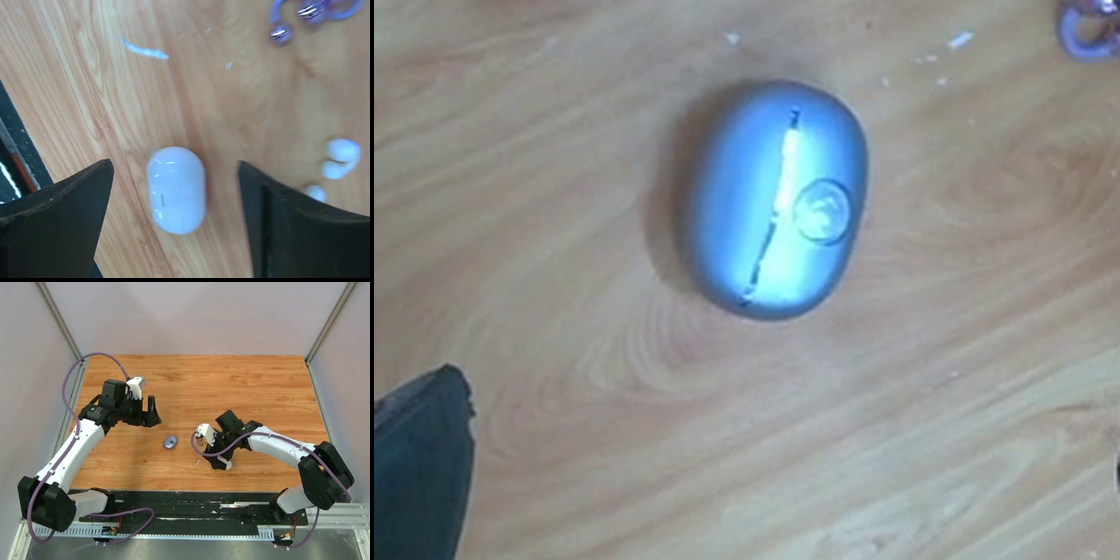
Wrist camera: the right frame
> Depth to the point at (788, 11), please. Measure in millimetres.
324
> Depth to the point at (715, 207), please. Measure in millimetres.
300
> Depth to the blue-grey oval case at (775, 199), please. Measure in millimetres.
300
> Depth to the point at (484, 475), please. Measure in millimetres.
314
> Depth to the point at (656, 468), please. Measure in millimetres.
330
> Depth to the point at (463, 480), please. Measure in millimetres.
150
